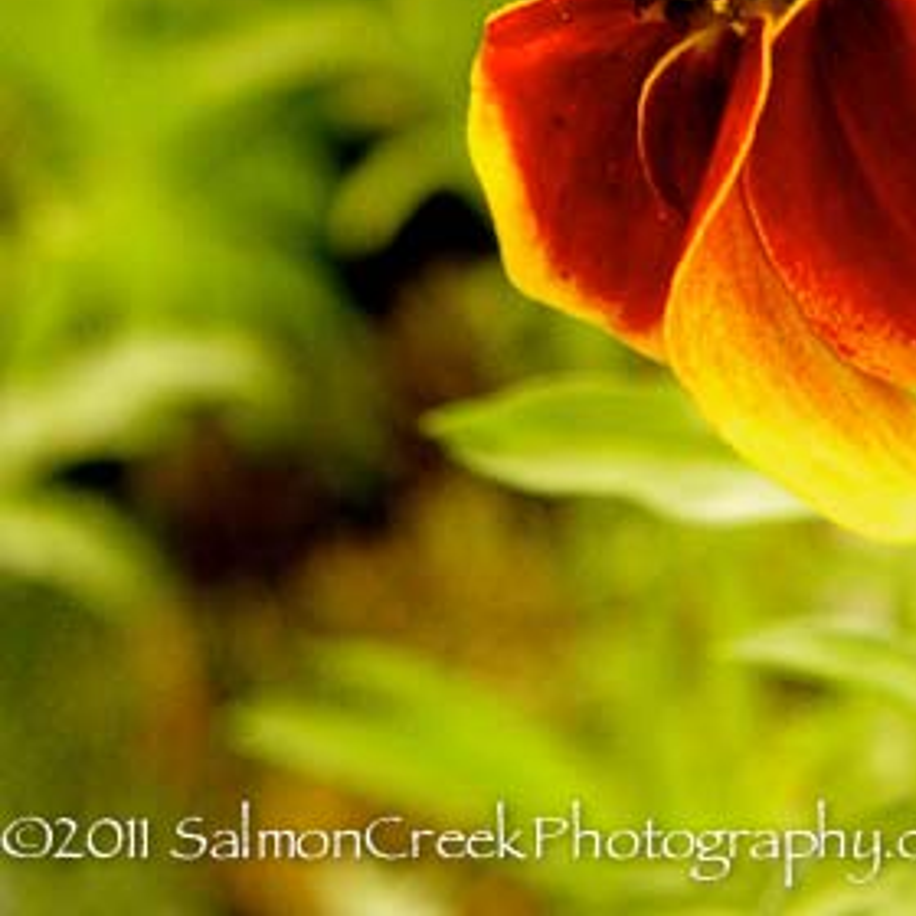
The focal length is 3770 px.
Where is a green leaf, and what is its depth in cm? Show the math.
Pixel: (610, 449)
Opposite edges: (433, 413), (806, 511)
Apparent size = √((806 − 433)² + (511 − 413)²) = 386 px
Physical size ≈ 1.6 cm
Depth = focal length × physical size / apparent size = 3770 × 1.6 / 386 = 15.6 cm
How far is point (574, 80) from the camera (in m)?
0.13
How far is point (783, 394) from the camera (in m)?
0.12
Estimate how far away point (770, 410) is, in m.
0.12
